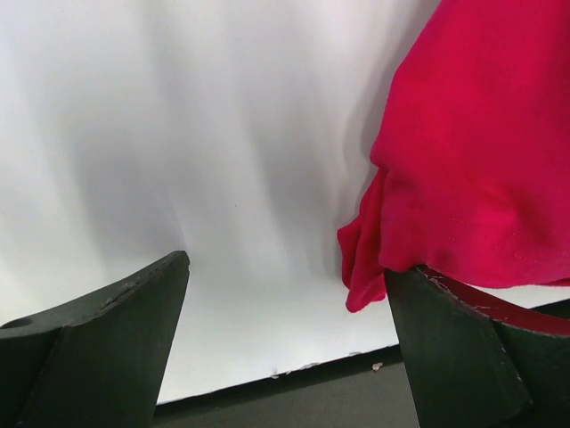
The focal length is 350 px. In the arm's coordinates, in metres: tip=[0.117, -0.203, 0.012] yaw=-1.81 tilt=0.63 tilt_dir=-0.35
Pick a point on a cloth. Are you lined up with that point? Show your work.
Cloth: pixel (466, 200)
Going straight down, the gripper lands at: (282, 252)
Error right in the image ≈ 0.064 m
Error up in the image ≈ 0.029 m
Image right, in the arm's axes = (cos(yaw), sin(yaw)) = (cos(-1.81), sin(-1.81)) = (-0.237, -0.972)
Image up, in the arm's axes = (-sin(yaw), cos(yaw)) = (0.972, -0.237)
Move = error right · image right + error up · image up = 0.064 · (-0.237, -0.972) + 0.029 · (0.972, -0.237) = (0.013, -0.069) m
Target = tip + move = (0.117, -0.203) + (0.013, -0.069) = (0.130, -0.272) m
Distance to move = √(0.013² + (-0.069)²) = 0.070 m
Lined up (within 0.02 m)? 0.070 ≥ 0.02, so no
